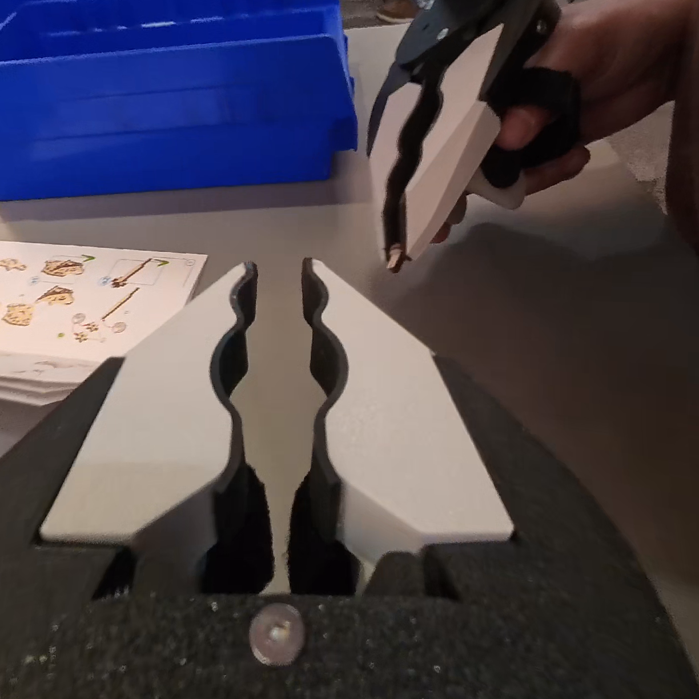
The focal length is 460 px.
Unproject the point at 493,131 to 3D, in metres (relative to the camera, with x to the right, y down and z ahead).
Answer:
(0.054, -0.087, 0.185)

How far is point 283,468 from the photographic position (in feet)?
0.68

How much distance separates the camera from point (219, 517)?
0.231 ft

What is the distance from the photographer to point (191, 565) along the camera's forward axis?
0.240 ft

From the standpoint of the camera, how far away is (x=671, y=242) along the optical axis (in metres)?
0.30

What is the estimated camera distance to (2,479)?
2.56 inches

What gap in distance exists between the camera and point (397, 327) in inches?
4.22

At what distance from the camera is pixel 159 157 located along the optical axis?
0.29m

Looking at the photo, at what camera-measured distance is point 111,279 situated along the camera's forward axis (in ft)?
0.88

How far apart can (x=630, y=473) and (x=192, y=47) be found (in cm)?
29.7

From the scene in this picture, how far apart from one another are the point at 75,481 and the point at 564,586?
0.07m

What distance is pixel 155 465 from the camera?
7.1cm

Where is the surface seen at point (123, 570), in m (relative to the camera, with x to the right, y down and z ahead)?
(-0.031, 0.029, 0.059)

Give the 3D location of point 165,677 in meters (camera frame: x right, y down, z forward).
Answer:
(-0.019, 0.033, 0.047)
